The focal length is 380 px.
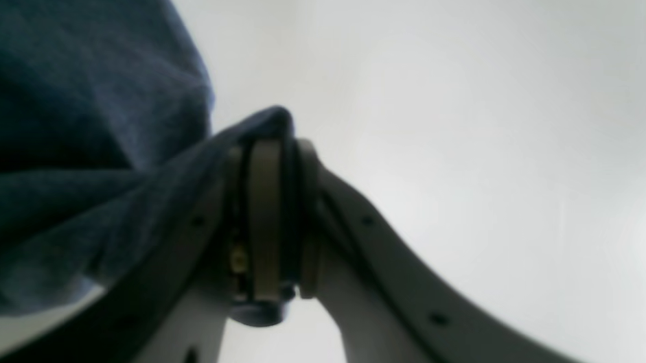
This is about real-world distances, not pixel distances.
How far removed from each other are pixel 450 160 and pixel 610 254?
4.94 inches

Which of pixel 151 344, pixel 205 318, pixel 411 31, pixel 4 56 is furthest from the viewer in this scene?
pixel 411 31

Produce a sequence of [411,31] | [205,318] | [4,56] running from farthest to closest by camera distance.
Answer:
1. [411,31]
2. [4,56]
3. [205,318]

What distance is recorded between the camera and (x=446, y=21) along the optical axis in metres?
0.189

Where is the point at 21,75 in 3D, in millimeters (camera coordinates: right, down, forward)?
(-102, -36, 117)

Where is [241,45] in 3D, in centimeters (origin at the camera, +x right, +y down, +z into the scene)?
(-3.5, -5.8, 15.9)

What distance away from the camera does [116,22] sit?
0.131 meters

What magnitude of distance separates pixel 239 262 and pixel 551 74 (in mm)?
199

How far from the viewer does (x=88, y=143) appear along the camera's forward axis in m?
0.127

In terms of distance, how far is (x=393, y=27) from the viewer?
0.180 meters

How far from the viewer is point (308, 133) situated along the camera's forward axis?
17.2 centimetres

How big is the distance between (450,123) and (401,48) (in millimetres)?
44

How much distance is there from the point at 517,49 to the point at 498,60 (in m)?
0.013

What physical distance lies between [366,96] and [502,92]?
75mm

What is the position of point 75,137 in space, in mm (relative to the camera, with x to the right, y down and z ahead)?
(-89, -16, 126)

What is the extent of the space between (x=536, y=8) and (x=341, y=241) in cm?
19.1

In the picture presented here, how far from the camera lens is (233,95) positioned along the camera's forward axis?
0.159 metres

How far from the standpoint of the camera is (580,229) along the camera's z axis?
0.751ft

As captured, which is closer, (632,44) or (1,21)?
(1,21)

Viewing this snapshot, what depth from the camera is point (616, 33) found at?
22.4cm

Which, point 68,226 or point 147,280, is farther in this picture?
point 68,226

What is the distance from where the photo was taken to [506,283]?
0.215 meters

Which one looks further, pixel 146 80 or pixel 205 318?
pixel 146 80
